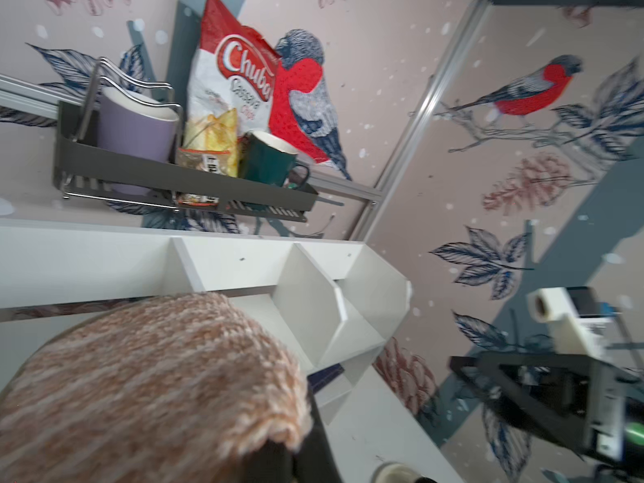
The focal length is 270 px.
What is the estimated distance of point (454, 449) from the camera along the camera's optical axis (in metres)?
0.767

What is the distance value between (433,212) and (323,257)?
0.459 meters

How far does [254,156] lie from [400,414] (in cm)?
70.5

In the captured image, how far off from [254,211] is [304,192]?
11.0cm

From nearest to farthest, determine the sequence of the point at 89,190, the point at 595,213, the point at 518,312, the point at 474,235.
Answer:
the point at 89,190 → the point at 595,213 → the point at 518,312 → the point at 474,235

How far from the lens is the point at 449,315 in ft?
2.588

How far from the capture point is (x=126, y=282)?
31.0cm

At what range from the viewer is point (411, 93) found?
0.806m

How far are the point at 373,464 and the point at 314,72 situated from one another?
793 millimetres

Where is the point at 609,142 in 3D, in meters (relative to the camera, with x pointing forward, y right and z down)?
(0.600, 0.562, -0.183)

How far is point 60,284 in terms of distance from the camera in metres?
0.269

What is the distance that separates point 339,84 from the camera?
0.654 m

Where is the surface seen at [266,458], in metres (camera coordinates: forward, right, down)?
(0.068, -0.014, 0.050)

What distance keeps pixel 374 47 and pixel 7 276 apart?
29.59 inches

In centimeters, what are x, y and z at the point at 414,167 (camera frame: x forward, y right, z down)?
(87.5, 27.6, -21.3)

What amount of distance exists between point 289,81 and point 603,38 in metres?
0.640

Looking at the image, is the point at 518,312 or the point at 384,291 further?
the point at 518,312

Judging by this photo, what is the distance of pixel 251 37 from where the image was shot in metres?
0.407

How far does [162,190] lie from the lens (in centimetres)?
37.8

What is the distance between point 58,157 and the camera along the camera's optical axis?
26.6 cm

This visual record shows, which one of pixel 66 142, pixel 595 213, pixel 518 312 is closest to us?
pixel 66 142

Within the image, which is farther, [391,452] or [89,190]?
[391,452]

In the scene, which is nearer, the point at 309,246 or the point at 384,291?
the point at 309,246
